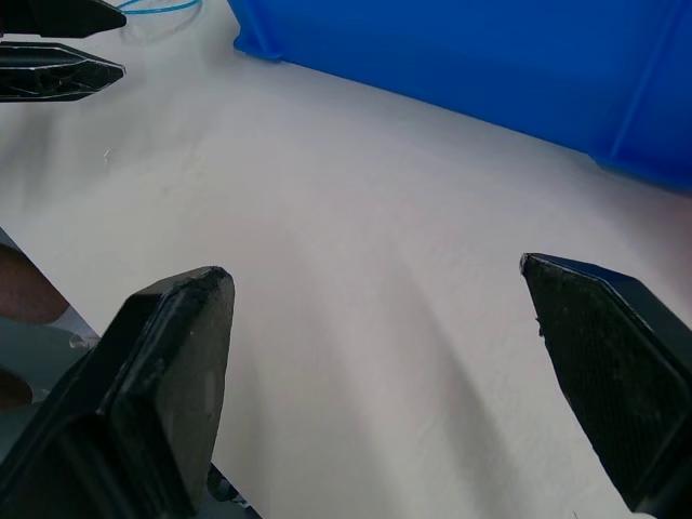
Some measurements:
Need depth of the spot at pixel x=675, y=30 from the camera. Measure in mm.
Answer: That's 142 millimetres.
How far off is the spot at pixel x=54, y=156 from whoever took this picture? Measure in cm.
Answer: I'd say 30.3 centimetres.
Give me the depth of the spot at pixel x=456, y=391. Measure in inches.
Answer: The spot at pixel x=456, y=391 sits about 6.0 inches away.
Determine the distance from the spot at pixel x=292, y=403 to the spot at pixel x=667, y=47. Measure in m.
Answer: Roughly 0.190 metres.
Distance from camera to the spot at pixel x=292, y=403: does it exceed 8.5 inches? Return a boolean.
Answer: False
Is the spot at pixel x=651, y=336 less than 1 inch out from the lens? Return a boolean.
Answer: False
